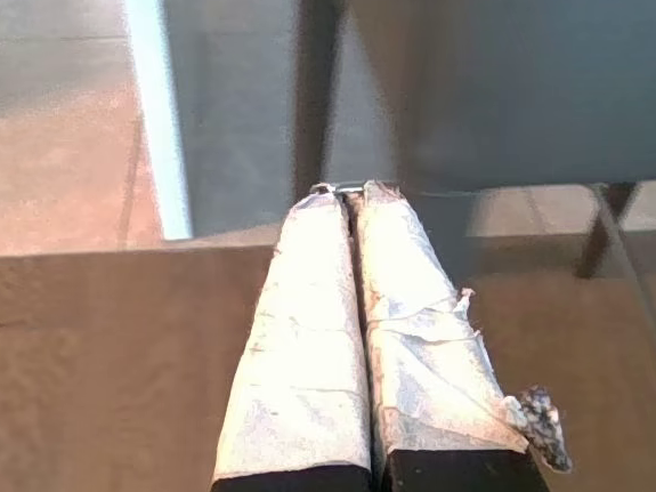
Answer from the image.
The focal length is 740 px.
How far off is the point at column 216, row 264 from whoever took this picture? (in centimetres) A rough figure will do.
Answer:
104 cm
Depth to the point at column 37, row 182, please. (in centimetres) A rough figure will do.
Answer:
116 cm
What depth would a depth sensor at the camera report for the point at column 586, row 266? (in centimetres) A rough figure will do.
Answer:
105 cm
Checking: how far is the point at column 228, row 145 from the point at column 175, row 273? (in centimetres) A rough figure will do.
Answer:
30 cm
